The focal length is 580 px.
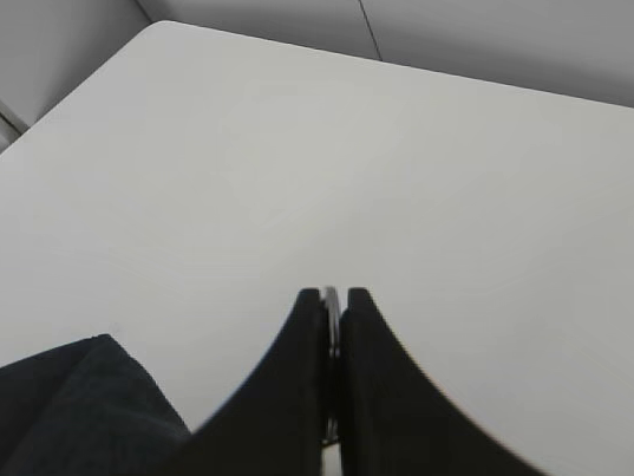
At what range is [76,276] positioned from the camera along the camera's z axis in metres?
0.508

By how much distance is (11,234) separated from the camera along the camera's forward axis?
0.587m

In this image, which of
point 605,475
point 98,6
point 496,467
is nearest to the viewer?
point 496,467

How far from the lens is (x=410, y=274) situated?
1.229ft

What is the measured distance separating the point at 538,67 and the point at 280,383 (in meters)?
0.439

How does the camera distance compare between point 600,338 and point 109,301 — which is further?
point 109,301

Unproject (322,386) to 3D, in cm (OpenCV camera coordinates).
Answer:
(0.1, 2.2, 8.8)

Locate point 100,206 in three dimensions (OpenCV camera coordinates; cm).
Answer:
(-20.5, -3.1, 55.9)

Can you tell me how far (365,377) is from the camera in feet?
0.281

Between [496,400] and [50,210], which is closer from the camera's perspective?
[496,400]

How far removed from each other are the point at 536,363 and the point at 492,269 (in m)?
0.065

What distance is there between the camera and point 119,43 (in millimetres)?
805

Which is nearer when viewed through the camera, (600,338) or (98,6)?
(600,338)

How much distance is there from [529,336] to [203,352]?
0.697ft

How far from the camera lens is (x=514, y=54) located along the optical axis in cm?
45.7

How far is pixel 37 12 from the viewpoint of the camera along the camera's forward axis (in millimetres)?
705

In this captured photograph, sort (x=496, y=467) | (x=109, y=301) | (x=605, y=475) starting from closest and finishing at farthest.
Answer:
(x=496, y=467), (x=605, y=475), (x=109, y=301)

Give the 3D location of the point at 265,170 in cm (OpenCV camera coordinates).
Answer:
(-4.5, -5.8, 49.8)

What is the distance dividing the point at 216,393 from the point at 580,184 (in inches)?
10.50

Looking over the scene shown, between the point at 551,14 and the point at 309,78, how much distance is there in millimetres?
231

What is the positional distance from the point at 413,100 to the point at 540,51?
0.103 meters

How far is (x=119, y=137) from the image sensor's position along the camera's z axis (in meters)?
0.626

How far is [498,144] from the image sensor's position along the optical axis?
0.410 metres
